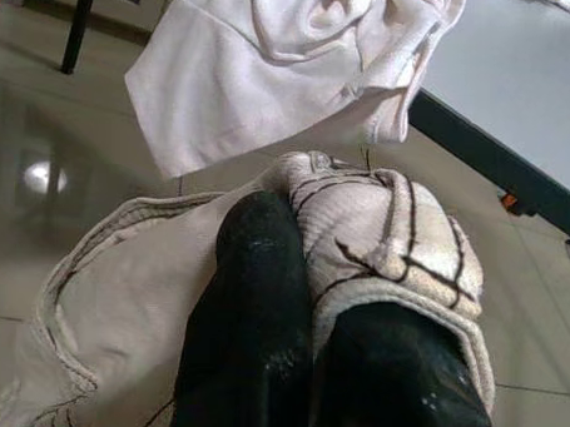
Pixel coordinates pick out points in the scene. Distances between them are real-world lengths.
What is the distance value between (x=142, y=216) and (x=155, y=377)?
4.3 centimetres

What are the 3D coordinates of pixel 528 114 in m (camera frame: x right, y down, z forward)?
(0.132, -0.054, 0.282)

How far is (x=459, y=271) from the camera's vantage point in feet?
0.22

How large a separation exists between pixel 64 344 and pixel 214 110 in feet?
0.42

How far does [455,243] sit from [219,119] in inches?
6.57

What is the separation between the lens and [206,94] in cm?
22.5

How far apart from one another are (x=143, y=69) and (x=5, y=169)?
0.92 m

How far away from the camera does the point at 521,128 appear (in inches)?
10.39

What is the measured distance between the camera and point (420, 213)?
0.240ft

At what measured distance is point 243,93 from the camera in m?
0.22

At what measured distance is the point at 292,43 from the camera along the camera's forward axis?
21.2 cm

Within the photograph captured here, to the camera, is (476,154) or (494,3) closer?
(476,154)

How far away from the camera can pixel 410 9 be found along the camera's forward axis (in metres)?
0.22

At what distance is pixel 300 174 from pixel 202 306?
0.04m

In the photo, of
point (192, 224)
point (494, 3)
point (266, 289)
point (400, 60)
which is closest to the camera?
point (266, 289)

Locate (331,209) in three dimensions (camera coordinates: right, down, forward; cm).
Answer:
(0.7, -0.1, 7.4)

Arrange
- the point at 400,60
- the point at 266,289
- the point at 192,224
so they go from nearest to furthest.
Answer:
the point at 266,289 → the point at 192,224 → the point at 400,60

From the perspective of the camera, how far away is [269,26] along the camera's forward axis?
0.21 metres

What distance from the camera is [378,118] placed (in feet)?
0.72

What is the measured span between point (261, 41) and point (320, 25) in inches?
1.02

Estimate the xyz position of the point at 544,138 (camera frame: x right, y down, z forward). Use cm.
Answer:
(13.4, -3.9, 26.9)

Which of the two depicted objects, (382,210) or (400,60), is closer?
(382,210)

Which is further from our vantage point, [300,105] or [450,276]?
[300,105]
